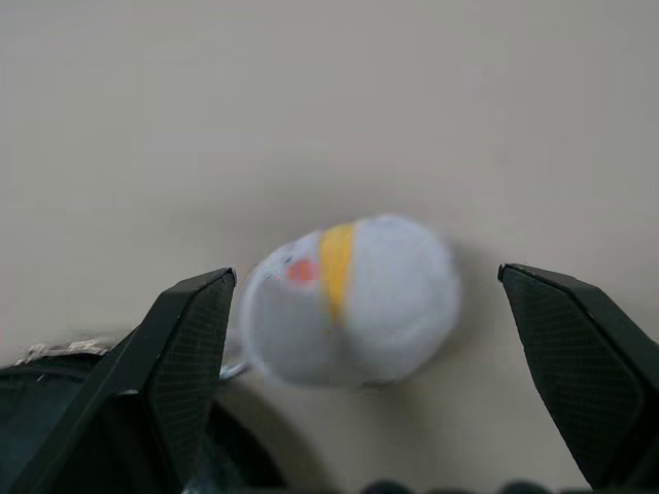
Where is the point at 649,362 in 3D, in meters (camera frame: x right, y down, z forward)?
(0.050, 0.018, 0.061)

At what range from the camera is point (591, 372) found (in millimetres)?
69

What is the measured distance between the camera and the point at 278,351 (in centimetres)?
11.1

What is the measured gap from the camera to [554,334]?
0.263ft

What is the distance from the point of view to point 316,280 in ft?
0.367

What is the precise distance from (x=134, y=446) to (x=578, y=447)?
0.250ft

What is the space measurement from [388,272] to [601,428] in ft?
0.187

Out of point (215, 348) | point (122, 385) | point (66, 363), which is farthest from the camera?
point (66, 363)

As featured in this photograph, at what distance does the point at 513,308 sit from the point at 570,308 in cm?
2.7

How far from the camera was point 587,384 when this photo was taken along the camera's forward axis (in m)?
0.070

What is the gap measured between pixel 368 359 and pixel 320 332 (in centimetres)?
1.5

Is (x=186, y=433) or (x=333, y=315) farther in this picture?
(x=333, y=315)

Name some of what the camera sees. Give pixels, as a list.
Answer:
- yellow band [336, 263]

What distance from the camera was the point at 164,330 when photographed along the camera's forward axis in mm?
67

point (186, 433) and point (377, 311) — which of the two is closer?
point (186, 433)

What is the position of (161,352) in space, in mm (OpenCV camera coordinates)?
(-26, 17, 63)

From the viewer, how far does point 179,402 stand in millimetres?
67

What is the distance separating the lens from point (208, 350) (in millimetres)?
83
